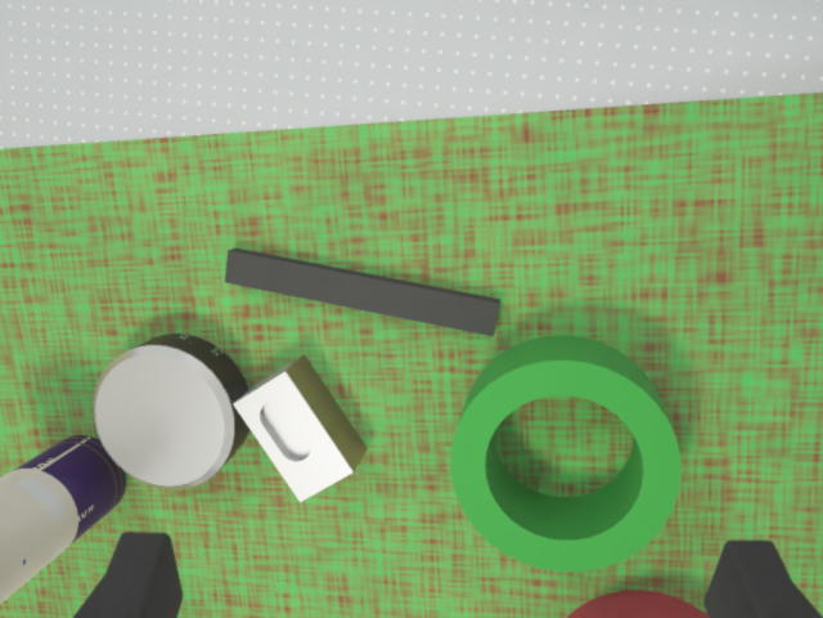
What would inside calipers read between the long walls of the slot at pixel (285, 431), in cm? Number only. 2
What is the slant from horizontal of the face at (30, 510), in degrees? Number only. 90
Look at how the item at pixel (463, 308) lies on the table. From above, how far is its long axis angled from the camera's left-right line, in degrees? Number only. 9
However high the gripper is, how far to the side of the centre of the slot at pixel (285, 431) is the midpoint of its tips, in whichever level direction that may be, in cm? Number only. 14
